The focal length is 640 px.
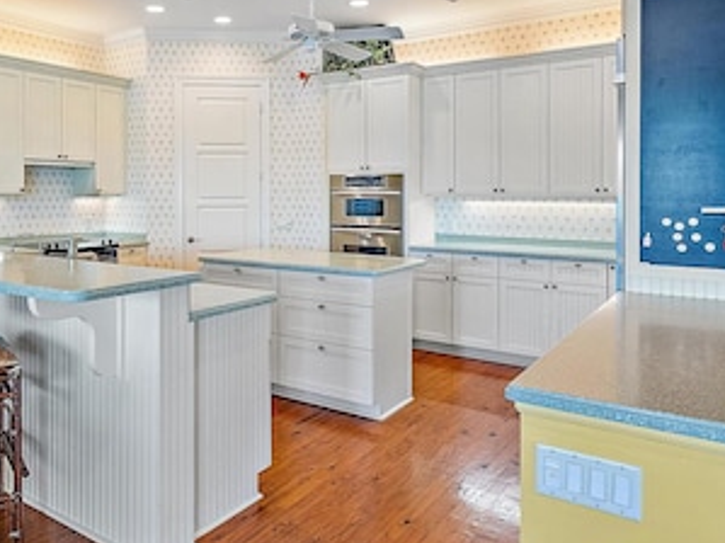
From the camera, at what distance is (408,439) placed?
385 centimetres

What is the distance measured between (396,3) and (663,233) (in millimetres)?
3360

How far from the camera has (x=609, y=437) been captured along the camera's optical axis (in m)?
1.61

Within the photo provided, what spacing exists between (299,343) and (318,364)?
0.19m

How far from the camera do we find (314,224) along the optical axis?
6.32 m

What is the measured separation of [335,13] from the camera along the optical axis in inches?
223

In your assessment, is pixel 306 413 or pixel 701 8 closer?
pixel 701 8

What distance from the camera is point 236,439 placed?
2.83m

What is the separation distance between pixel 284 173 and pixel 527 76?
92.1 inches

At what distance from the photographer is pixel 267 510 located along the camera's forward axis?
2.92m

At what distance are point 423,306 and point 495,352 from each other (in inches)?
26.8

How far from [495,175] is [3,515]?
451cm

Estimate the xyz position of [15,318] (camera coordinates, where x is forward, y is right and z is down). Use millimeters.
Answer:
(2609, -1517, 213)

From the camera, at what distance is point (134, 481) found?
2.36 m

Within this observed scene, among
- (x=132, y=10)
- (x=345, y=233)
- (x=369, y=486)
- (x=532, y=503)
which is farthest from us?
(x=345, y=233)

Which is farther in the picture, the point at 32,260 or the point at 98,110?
the point at 98,110

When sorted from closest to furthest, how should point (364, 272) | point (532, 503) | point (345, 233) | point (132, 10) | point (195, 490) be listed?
point (532, 503) < point (195, 490) < point (364, 272) < point (132, 10) < point (345, 233)

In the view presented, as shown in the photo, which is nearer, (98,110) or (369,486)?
(369,486)

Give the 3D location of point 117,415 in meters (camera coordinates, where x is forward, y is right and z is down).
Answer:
(2.36, -0.93, 0.54)

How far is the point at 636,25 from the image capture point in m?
2.93

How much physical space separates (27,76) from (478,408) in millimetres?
4403

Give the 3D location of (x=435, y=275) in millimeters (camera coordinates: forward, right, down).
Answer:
(5758, 558, 7)

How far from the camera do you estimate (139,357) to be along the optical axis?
2.27 metres
